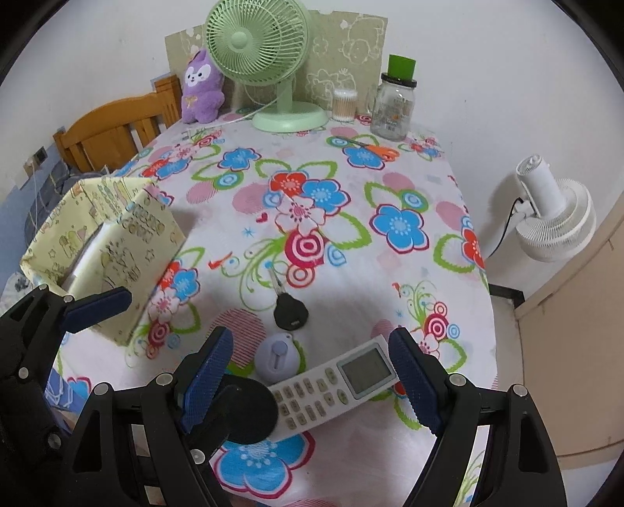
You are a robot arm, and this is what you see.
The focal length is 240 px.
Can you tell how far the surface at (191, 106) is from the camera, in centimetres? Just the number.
45.0
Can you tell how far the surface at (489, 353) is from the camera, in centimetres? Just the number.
19.4
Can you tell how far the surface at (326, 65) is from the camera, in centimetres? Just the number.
42.5
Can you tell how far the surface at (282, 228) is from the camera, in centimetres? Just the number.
28.1
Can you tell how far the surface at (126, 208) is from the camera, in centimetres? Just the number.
16.8
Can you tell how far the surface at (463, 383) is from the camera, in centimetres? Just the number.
6.5
